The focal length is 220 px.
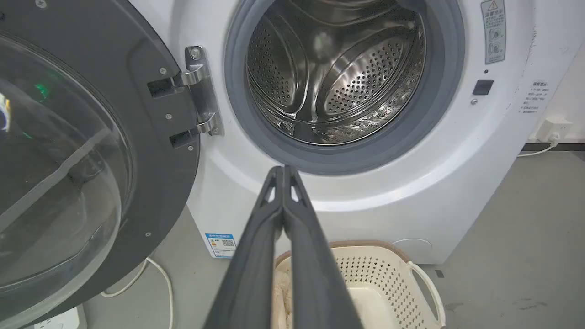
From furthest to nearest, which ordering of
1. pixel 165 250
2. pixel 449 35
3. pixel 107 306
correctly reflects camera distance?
pixel 165 250
pixel 107 306
pixel 449 35

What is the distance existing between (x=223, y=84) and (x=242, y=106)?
4.4 centimetres

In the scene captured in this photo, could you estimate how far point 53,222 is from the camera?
277 mm

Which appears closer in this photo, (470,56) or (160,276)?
(470,56)

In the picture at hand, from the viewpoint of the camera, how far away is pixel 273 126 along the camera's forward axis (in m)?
0.45

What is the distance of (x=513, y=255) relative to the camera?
1.933ft

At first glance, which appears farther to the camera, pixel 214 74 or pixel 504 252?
pixel 504 252

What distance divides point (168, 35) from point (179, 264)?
23.85 inches

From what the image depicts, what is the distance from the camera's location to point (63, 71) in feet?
0.70

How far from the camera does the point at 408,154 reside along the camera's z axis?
1.276 ft

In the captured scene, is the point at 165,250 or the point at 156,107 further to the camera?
the point at 165,250

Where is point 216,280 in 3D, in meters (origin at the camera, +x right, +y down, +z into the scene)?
(-0.191, 0.325, 0.595)

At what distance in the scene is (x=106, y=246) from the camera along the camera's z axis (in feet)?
0.79

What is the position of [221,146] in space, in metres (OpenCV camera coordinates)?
(-0.121, -0.023, 0.409)

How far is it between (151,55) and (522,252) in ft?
3.21

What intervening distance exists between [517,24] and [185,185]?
508 millimetres

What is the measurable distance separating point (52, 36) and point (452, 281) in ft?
2.80

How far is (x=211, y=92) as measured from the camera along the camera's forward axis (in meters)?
0.34

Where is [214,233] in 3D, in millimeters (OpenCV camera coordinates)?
(-180, 181, 543)

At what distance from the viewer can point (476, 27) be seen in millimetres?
267

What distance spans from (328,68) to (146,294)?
789mm

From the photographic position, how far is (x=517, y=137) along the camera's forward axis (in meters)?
0.33

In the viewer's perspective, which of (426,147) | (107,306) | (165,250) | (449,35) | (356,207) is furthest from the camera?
(165,250)
